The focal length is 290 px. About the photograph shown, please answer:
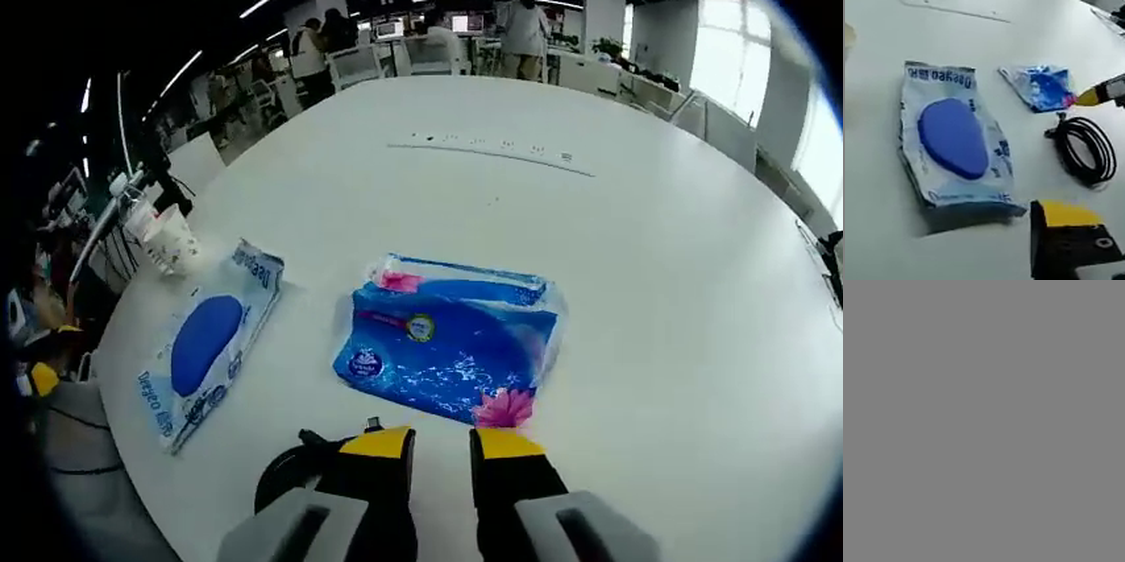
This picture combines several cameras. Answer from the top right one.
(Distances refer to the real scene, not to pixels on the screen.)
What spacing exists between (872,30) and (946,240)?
1.117 ft

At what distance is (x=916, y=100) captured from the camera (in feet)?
1.07

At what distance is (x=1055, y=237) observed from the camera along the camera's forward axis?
9.5 cm

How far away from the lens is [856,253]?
0.20 metres

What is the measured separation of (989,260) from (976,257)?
1.4 cm

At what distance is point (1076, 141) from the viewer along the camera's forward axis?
43.2cm

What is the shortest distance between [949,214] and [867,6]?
407mm

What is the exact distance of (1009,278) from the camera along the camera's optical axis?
24.3 cm

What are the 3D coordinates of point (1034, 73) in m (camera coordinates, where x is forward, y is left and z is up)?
(0.485, -0.088, 0.113)

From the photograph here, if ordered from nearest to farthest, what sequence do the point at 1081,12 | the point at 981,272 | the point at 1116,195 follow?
the point at 981,272
the point at 1116,195
the point at 1081,12

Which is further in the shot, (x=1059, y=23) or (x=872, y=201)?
(x=1059, y=23)

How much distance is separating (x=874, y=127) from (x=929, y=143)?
0.06 meters

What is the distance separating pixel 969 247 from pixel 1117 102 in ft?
0.97

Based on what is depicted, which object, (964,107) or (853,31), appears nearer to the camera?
(853,31)

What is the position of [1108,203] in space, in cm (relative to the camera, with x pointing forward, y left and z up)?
(37.0, -17.6, -9.6)

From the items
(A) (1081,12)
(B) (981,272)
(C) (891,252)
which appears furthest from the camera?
(A) (1081,12)

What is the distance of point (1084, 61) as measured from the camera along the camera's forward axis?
0.72 m

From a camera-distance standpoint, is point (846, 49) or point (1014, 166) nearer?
point (846, 49)

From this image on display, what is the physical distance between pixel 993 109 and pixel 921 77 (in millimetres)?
111

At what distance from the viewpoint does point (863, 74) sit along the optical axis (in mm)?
326

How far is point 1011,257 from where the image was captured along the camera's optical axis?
0.26 meters

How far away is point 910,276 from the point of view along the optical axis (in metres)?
0.20

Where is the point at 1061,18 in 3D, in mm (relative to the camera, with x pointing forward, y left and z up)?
(952, -296, 427)
